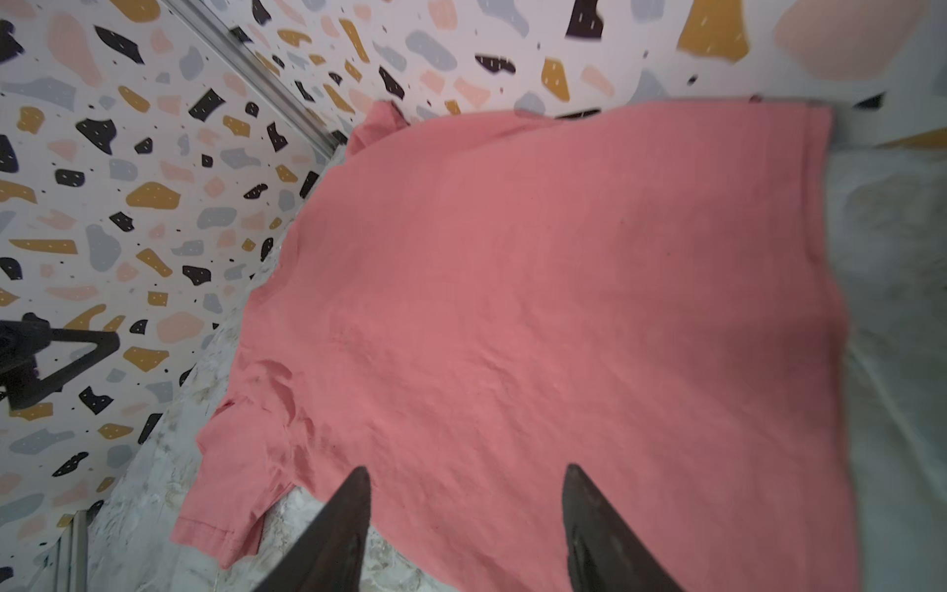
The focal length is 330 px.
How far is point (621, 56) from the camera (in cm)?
25.7
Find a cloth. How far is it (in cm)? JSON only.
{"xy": [540, 294], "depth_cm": 27.4}
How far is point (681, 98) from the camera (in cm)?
25.9
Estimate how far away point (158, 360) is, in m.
0.575
